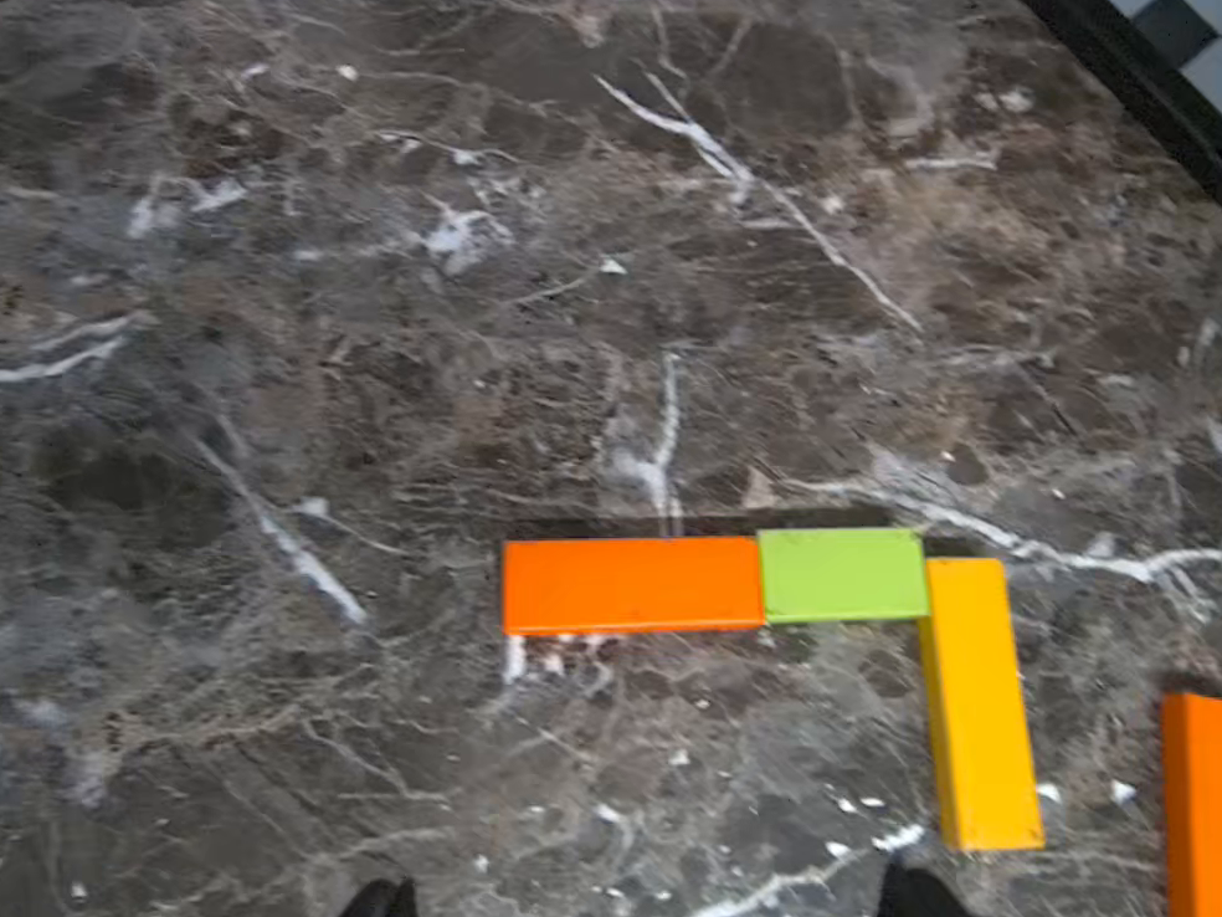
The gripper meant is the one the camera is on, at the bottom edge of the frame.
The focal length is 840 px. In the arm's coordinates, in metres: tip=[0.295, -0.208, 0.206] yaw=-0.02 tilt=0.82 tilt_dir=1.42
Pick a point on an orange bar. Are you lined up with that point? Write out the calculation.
Orange bar: at (571, 583)
Where the gripper would land if it went straight down: (554, 806)
Offset right in the picture ≈ 0.004 m
Offset up in the picture ≈ 0.067 m
Picture right, in the arm's axes = (cos(yaw), sin(yaw)) = (cos(-0.02), sin(-0.02)) = (1.000, -0.020)
Picture up, in the arm's axes = (-sin(yaw), cos(yaw)) = (0.020, 1.000)
Move = offset right · picture right + offset up · picture up = 0.004 · (1.000, -0.020) + 0.067 · (0.020, 1.000) = (0.005, 0.067) m
Target = tip + move = (0.295, -0.208) + (0.005, 0.067) = (0.300, -0.141) m
Distance to move = √(0.005² + 0.067²) = 0.067 m
Lined up (within 0.02 m)? 0.067 ≥ 0.02, so no
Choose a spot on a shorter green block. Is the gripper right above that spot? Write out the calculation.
Shorter green block: at (836, 572)
Where the gripper would land if it went straight down: (554, 806)
Offset right in the picture ≈ 0.097 m
Offset up in the picture ≈ 0.072 m
Picture right, in the arm's axes = (cos(yaw), sin(yaw)) = (cos(-0.02), sin(-0.02)) = (1.000, -0.020)
Picture up, in the arm's axes = (-sin(yaw), cos(yaw)) = (0.020, 1.000)
Move = offset right · picture right + offset up · picture up = 0.097 · (1.000, -0.020) + 0.072 · (0.020, 1.000) = (0.098, 0.070) m
Target = tip + move = (0.295, -0.208) + (0.098, 0.070) = (0.393, -0.138) m
Distance to move = √(0.098² + 0.070²) = 0.120 m
Lined up (within 0.02 m)? 0.120 ≥ 0.02, so no
